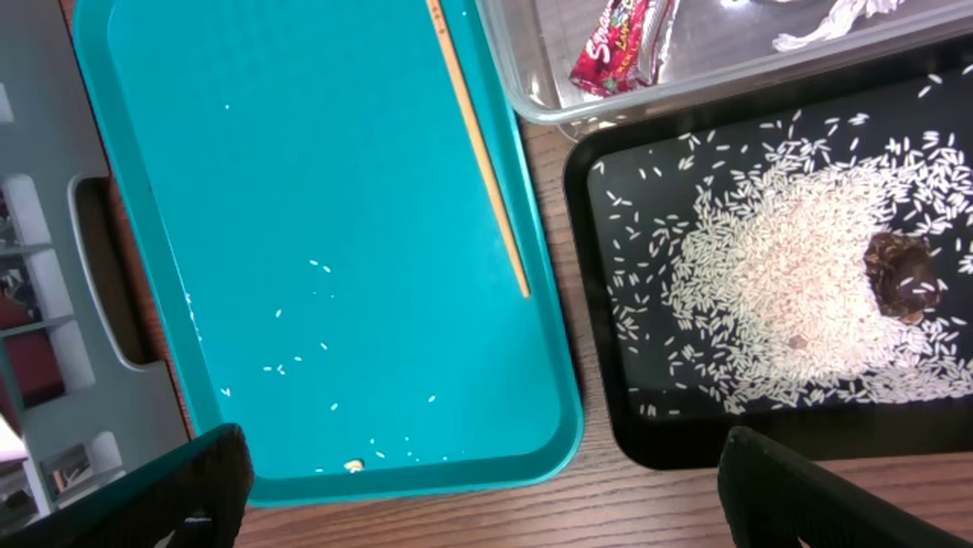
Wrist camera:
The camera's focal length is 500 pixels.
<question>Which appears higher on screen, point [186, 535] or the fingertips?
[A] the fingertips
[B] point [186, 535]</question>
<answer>A</answer>
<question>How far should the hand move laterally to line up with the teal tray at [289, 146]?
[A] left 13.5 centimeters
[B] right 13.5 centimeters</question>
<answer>A</answer>
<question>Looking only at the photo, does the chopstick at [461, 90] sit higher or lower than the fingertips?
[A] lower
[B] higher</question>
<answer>B</answer>
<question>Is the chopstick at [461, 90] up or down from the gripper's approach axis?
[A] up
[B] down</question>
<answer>A</answer>
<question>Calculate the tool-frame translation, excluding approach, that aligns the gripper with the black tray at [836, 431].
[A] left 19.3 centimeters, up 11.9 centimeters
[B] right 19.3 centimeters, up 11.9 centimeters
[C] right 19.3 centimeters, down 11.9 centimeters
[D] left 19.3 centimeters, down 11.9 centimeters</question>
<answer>C</answer>
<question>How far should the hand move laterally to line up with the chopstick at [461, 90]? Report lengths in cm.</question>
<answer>Left 1.4 centimeters.</answer>
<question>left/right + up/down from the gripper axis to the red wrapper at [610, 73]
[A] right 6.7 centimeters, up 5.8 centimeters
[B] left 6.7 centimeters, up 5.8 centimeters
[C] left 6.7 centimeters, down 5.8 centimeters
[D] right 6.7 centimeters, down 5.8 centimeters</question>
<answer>A</answer>
